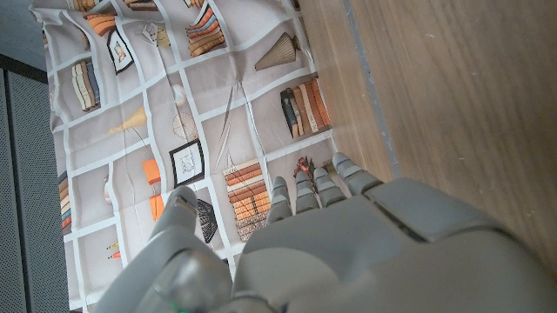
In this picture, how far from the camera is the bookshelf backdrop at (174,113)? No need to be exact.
56 cm
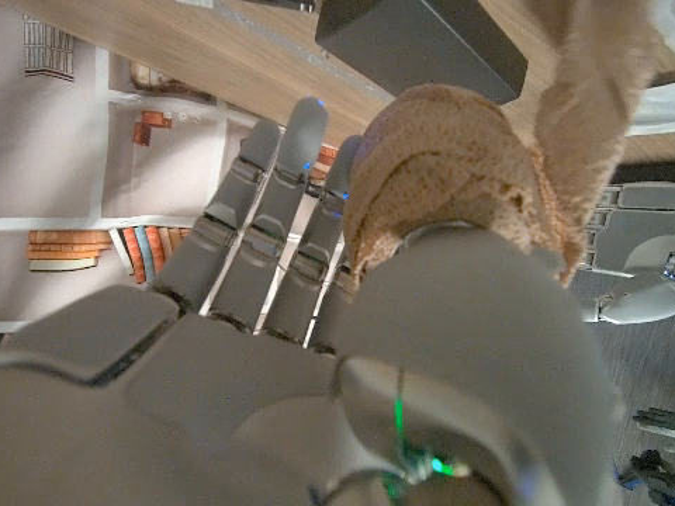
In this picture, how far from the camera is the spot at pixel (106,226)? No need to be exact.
49 cm
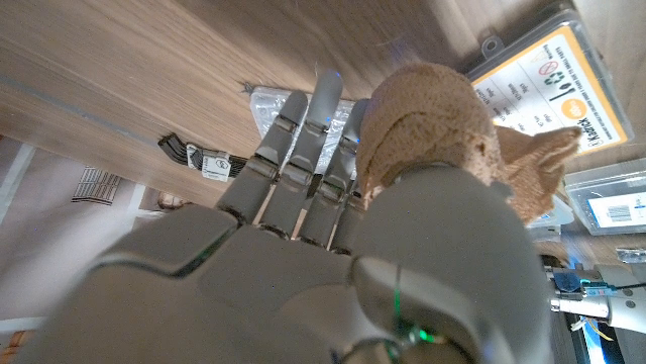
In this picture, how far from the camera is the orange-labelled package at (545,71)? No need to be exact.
13 cm
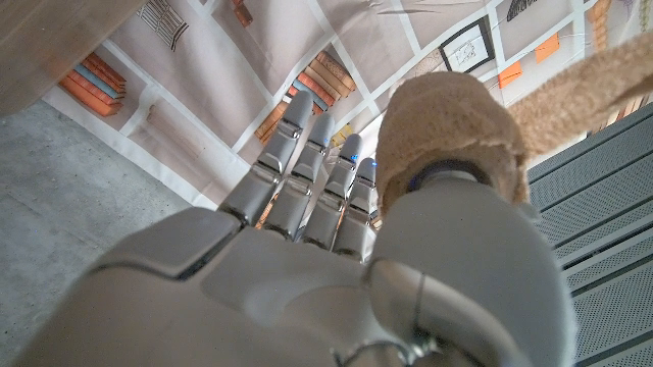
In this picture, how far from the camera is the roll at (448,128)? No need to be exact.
8 cm
